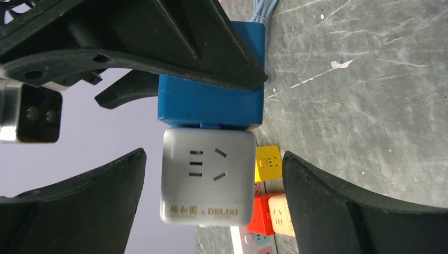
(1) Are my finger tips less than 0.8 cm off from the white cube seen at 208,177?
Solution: no
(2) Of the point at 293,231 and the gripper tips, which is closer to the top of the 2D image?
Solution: the gripper tips
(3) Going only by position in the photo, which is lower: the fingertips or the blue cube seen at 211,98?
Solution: the fingertips
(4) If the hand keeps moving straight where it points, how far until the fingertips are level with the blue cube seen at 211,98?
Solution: 11 mm
